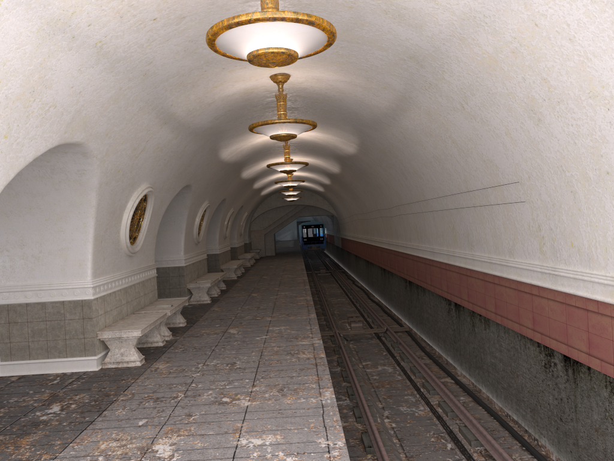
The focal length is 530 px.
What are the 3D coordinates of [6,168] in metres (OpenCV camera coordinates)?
(-2.66, -0.54, 4.71)

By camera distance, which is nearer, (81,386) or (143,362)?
(81,386)

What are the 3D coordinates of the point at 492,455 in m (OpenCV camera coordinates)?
(2.12, 2.56, 6.06)

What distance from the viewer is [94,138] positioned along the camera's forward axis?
19.9 ft

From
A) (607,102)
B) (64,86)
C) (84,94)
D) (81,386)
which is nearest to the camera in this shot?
(607,102)

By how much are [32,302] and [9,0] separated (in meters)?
4.82

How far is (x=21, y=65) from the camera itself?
4.09 metres

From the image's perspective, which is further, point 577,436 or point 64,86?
point 577,436

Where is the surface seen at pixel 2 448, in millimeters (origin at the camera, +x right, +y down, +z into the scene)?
(-2692, 1919, 4695)

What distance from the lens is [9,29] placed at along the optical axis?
369 cm

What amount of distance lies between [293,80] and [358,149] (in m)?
4.57

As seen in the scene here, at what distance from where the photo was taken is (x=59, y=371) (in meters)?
7.23

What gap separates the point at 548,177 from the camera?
5393 mm

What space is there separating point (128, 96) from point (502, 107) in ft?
13.3

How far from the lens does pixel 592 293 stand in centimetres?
500

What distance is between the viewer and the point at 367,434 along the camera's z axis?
272 inches

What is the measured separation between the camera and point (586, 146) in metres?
4.54

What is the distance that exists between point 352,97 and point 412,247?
515 centimetres

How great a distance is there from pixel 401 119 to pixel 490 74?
10.4ft

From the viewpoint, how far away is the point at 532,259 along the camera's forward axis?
6238 mm

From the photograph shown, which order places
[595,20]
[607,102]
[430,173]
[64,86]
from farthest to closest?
[430,173]
[64,86]
[607,102]
[595,20]

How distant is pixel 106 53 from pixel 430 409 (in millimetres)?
6633

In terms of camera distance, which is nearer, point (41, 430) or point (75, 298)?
point (41, 430)
